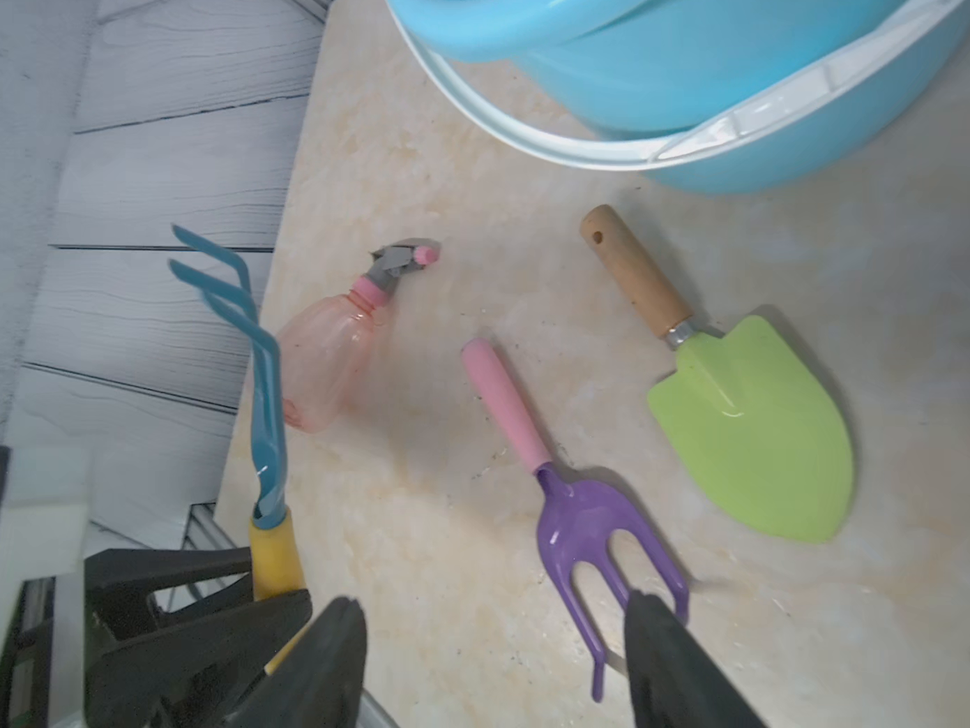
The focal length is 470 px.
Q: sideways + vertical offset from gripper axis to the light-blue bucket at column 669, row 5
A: 4.3 centimeters to the right; 10.5 centimeters up
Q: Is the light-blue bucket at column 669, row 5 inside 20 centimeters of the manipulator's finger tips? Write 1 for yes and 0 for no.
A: 1
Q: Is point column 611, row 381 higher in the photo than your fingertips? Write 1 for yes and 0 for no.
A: 1
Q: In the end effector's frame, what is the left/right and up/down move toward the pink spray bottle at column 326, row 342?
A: 15.0 centimeters to the left; 9.8 centimeters down
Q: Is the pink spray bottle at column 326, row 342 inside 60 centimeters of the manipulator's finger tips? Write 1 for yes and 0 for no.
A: 1
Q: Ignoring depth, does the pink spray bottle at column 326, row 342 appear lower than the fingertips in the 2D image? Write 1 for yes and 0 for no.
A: 0
